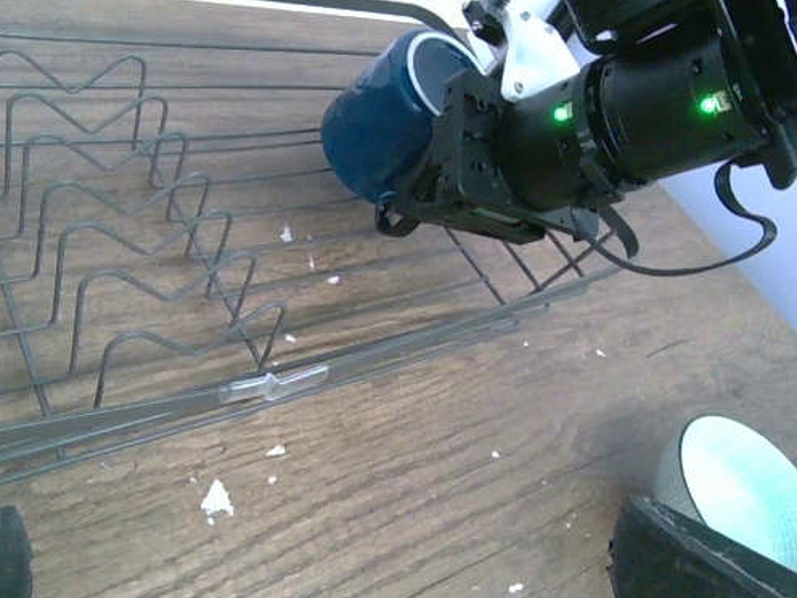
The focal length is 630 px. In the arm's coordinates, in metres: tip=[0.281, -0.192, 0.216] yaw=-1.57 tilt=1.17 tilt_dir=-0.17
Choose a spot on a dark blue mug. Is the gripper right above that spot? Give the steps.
Dark blue mug: pixel (376, 129)
Where the gripper would land: below the image
Gap right in the image: about 0.079 m
Gap up in the image: about 0.296 m
Image right, in the arm's axes = (cos(yaw), sin(yaw)) = (cos(-1.57), sin(-1.57)) = (0.001, -1.000)
Image up, in the arm's axes = (-sin(yaw), cos(yaw)) = (1.000, 0.001)
Move = gap right * image right + gap up * image up = 0.079 * (0.001, -1.000) + 0.296 * (1.000, 0.001) = (0.296, -0.079) m
New position = tip + move = (0.281, -0.192) + (0.296, -0.079) = (0.577, -0.271) m
Distance to move = sqrt(0.296^2 + (-0.079)^2) = 0.306 m
Lined up (within 0.02 m)? 0.306 >= 0.02, so no
